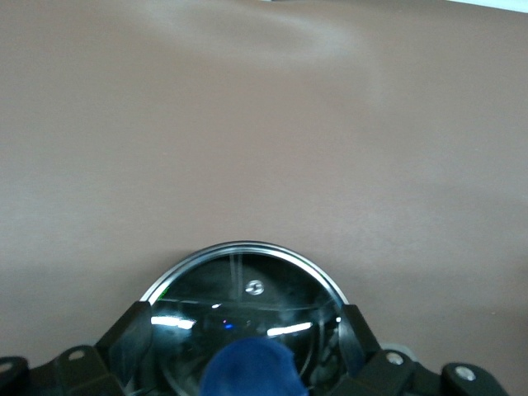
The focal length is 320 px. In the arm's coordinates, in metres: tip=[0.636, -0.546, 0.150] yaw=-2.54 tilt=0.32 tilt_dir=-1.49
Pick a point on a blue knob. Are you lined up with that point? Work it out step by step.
Blue knob: at (249, 370)
Going straight down, the gripper lands at: (236, 302)
Offset right in the image ≈ 0.003 m
Offset up in the image ≈ -0.029 m
Image right, in the arm's axes = (cos(yaw), sin(yaw)) = (cos(-2.54), sin(-2.54)) = (-0.824, -0.566)
Image up, in the arm's axes = (-sin(yaw), cos(yaw)) = (0.566, -0.824)
Move = offset right · image right + offset up · image up = 0.003 · (-0.824, -0.566) + (-0.029) · (0.566, -0.824) = (-0.019, 0.022) m
Target = tip + move = (0.636, -0.546) + (-0.019, 0.022) = (0.617, -0.524) m
Distance to move = √((-0.019)² + 0.022²) = 0.029 m
Lined up (within 0.02 m)? 0.029 ≥ 0.02, so no
